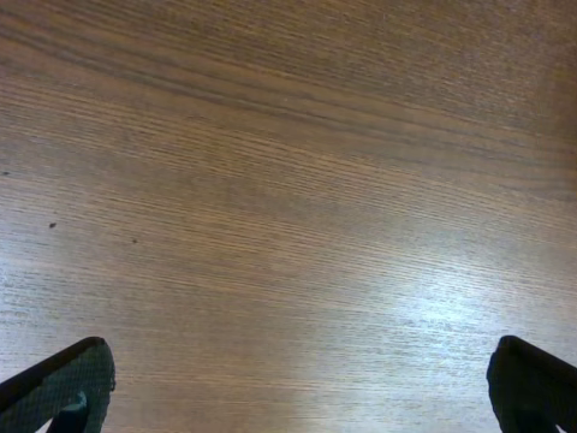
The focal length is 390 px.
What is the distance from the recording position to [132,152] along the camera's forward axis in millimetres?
201

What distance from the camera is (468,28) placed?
19.8 centimetres

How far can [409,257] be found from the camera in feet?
0.803

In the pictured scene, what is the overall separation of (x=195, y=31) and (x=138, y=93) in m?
0.040

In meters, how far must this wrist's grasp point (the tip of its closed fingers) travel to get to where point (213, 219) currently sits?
0.136

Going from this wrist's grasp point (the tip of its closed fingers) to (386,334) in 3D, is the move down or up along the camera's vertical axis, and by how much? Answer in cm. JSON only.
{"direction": "down", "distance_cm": 4.8}

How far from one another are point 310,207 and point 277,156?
0.035 metres

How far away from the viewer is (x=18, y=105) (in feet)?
0.613

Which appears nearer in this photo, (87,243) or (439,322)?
(87,243)

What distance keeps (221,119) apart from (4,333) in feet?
0.577

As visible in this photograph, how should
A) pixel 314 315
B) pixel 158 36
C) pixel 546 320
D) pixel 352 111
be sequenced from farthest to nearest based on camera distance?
pixel 546 320 > pixel 314 315 > pixel 352 111 > pixel 158 36

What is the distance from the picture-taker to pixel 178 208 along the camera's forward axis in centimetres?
21.5

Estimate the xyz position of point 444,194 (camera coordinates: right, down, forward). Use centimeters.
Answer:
(9.4, -1.3, 23.1)

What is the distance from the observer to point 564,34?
0.204 meters

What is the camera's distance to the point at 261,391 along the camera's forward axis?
27.0cm

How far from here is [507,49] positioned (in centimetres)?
20.4

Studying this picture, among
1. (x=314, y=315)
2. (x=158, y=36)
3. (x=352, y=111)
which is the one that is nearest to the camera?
(x=158, y=36)

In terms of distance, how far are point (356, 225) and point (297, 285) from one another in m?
0.052

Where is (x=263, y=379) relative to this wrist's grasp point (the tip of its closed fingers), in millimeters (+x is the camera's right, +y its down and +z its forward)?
(-20, 77, 171)

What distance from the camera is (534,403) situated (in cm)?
7.5

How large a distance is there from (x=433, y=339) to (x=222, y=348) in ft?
0.482

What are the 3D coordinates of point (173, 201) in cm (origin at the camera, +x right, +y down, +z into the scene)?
(-6.1, -0.8, 21.3)

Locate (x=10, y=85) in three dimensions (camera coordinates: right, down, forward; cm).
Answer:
(-12.7, -6.0, 18.3)

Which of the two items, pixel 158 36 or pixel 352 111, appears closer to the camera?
pixel 158 36

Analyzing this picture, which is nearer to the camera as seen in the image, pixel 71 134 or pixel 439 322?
pixel 71 134

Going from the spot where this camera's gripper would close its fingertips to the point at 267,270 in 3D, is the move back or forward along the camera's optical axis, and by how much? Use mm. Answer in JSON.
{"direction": "forward", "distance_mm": 140}

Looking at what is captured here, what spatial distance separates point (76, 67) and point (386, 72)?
0.492 feet
